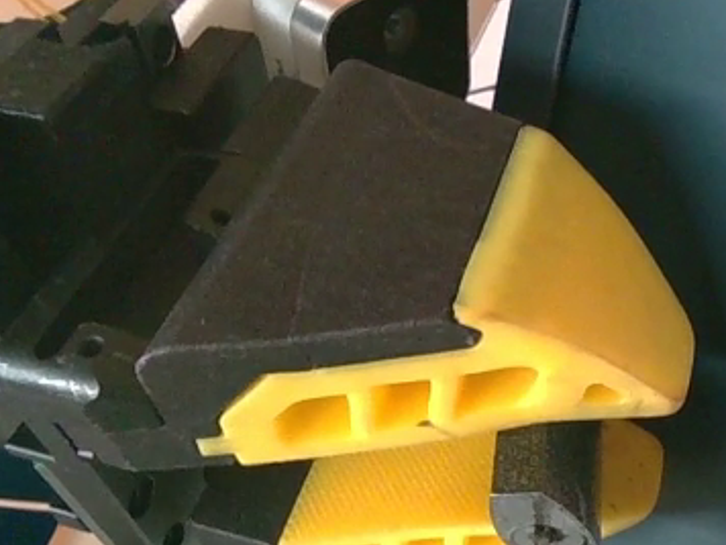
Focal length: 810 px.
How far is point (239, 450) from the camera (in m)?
0.103
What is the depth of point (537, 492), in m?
0.107
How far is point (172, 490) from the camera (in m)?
0.129
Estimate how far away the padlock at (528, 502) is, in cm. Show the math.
Physical size: about 1.5 cm
Endpoints: (490, 502), (598, 502)
Apparent size = 598 - 490 = 108 px
Depth = focal length * physical size / apparent size = 810 * 1.5 / 108 = 11.2 cm
